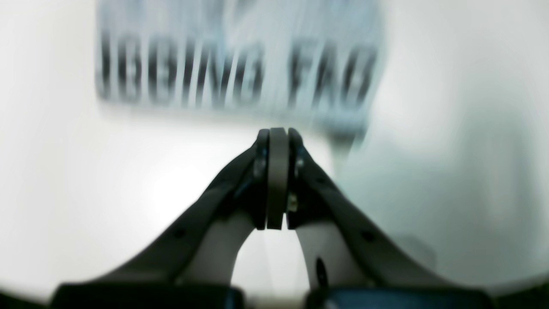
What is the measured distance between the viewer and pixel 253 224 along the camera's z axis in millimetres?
99

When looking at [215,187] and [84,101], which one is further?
[84,101]

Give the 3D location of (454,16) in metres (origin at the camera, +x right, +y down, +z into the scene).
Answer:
(0.132, -0.106, 0.174)

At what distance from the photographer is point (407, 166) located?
167 mm

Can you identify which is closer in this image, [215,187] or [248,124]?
[215,187]

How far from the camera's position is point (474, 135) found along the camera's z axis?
16.4cm

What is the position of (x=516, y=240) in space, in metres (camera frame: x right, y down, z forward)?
(0.162, 0.057, 0.155)

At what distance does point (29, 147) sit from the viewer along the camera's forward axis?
0.677 feet

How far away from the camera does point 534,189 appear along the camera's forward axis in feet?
0.52

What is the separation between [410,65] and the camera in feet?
0.57

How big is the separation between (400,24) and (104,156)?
26.2 cm

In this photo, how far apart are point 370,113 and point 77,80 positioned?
0.25 meters

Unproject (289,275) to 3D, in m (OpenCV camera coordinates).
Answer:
(0.008, 0.087, 0.172)

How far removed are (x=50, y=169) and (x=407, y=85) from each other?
30.5cm

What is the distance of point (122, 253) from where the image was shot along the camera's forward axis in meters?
0.19

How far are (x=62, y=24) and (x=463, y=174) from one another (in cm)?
36.0

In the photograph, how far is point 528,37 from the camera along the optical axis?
0.17m

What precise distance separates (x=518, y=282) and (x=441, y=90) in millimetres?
141

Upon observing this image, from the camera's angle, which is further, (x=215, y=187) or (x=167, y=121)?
(x=167, y=121)

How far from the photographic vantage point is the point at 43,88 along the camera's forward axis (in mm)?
209

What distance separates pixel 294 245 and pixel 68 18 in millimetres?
285
